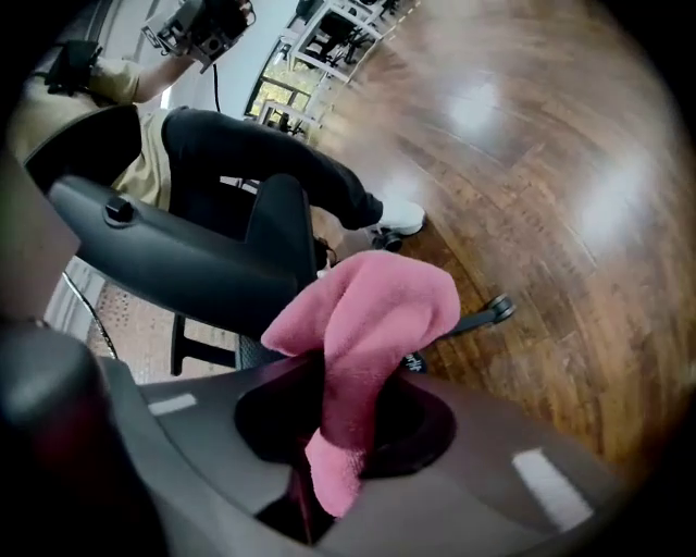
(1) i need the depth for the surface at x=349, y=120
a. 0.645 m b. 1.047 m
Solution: b
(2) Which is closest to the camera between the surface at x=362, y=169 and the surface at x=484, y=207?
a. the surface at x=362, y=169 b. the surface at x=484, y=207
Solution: b
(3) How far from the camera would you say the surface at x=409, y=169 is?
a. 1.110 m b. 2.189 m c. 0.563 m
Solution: c
